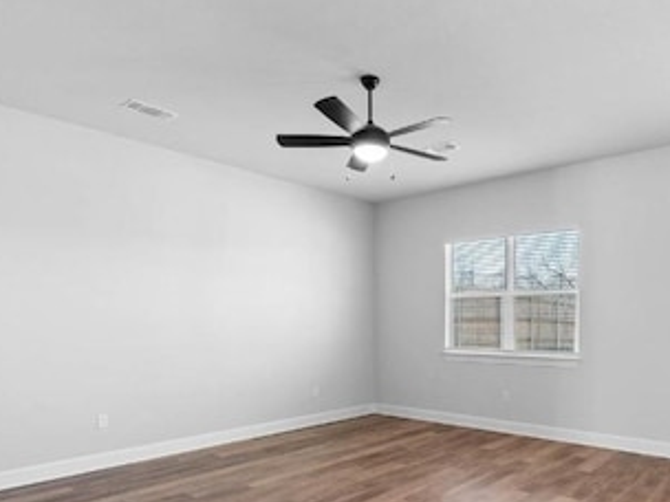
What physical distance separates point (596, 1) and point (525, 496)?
3.24 metres

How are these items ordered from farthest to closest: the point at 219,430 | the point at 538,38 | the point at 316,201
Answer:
the point at 316,201 → the point at 219,430 → the point at 538,38

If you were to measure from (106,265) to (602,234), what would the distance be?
4818 millimetres

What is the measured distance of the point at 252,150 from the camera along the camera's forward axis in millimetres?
5647

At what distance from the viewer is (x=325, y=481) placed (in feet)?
13.7

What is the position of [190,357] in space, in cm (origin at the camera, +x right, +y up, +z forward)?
(-140, -115, 570)

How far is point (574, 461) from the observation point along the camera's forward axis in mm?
4292

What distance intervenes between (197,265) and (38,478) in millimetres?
2331

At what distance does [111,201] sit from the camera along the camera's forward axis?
543cm

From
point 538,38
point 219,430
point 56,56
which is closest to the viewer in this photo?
point 538,38

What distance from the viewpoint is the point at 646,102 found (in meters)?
3.81

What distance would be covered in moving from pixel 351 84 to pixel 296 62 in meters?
0.44

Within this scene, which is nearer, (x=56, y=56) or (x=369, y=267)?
(x=56, y=56)

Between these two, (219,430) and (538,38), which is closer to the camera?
(538,38)

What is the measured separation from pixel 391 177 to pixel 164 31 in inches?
124

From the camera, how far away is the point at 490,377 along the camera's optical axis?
19.5 ft

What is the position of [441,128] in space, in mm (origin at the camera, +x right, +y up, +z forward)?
(986, 1042, 4644)

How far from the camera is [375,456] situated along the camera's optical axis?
4.84 meters

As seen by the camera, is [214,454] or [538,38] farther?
[214,454]

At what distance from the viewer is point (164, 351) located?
554cm

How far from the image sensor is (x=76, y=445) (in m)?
4.95

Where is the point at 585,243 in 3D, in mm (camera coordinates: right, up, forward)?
(2693, 83, 5204)

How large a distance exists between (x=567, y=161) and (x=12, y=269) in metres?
5.18
